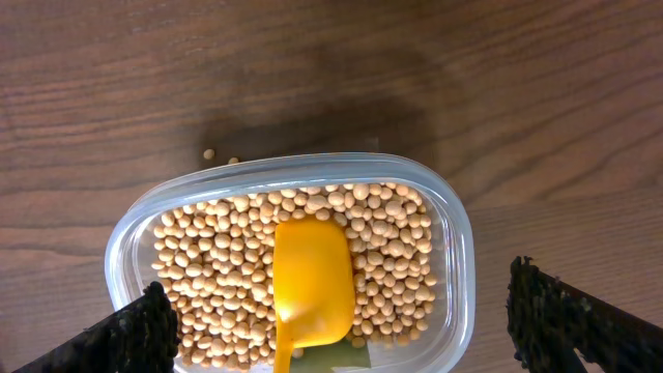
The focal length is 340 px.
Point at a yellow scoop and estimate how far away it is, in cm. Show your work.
Position in the image: (314, 288)
Endpoints: (312, 219), (314, 345)
Size in the image = √((314 − 312)² + (345 − 219)²) = 126 px
Actual size ≈ 5.9 cm
Distance from the camera = focal length × actual size ÷ size in the image = 340 × 5.9 ÷ 126 = 15.9 cm
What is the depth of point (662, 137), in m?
0.208
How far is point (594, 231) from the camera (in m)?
0.224
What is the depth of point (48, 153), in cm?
20.4
